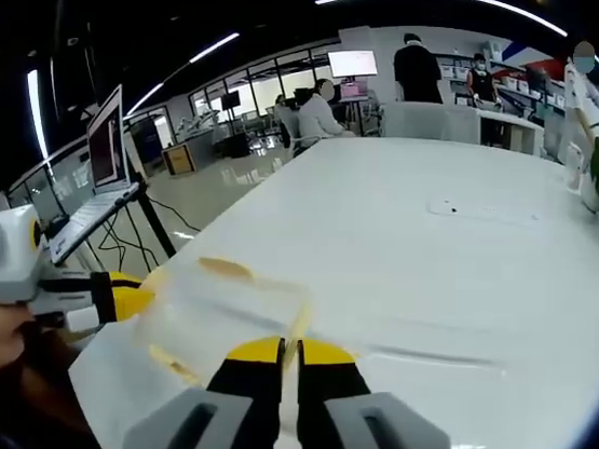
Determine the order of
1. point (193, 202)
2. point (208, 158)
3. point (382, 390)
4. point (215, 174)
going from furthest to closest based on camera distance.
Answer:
point (208, 158)
point (215, 174)
point (193, 202)
point (382, 390)

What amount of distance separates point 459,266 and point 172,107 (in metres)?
6.239

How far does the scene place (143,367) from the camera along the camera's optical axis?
191mm

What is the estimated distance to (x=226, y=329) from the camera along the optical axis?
7.78 inches

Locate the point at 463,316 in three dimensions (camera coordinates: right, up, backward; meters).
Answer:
(0.183, -0.101, -0.186)

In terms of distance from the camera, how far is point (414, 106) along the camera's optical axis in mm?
757

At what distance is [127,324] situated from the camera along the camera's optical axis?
10.10 inches

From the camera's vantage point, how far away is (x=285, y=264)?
325mm

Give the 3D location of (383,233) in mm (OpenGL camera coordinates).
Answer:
(134, -15, -342)

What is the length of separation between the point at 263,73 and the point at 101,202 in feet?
16.715

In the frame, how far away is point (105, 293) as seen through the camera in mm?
131

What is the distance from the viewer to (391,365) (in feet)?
0.559

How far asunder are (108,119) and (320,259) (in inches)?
21.86

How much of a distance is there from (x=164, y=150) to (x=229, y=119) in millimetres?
1435

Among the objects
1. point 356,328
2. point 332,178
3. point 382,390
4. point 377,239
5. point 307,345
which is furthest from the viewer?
point 332,178

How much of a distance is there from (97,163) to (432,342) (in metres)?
0.792

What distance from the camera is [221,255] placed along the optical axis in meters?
0.378

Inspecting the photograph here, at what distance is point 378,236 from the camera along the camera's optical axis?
1.108 ft

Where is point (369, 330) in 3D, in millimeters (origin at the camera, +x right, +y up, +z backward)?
(74, -111, -210)

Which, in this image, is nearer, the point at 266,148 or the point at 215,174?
the point at 215,174

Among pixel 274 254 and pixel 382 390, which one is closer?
pixel 382 390

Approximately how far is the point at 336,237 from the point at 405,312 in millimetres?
171
